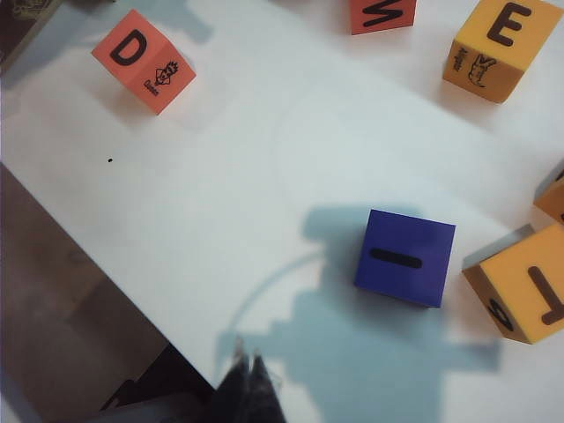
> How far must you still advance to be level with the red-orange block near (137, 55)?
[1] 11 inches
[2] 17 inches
1
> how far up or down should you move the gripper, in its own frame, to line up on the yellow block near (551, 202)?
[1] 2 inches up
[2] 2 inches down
2
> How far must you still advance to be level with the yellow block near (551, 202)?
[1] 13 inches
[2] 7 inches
2
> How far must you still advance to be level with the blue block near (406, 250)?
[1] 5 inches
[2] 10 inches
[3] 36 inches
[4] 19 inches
1
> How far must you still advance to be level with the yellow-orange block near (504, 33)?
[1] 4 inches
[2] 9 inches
2
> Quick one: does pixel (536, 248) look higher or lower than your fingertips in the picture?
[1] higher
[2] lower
1
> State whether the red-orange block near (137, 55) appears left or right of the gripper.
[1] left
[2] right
1
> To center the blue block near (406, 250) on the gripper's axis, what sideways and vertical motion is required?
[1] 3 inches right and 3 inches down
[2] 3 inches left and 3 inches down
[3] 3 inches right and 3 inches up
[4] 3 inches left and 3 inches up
1
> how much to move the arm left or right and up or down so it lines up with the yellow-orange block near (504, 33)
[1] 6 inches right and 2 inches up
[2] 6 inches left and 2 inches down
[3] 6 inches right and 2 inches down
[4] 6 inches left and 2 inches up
1
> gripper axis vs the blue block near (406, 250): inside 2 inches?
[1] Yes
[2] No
2
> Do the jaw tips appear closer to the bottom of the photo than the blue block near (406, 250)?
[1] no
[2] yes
2
